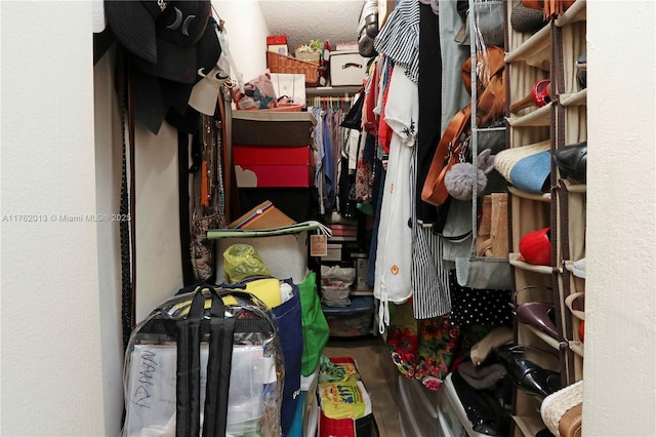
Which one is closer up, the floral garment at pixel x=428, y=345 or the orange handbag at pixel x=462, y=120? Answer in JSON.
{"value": "orange handbag"}

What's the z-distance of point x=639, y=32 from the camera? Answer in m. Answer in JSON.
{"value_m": 0.620}

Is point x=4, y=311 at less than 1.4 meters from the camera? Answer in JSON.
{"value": true}

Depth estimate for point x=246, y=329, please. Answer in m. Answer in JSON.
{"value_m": 0.985}

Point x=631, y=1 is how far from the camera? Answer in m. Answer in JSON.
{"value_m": 0.634}

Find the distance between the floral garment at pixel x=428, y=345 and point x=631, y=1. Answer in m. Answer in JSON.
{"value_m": 1.344}

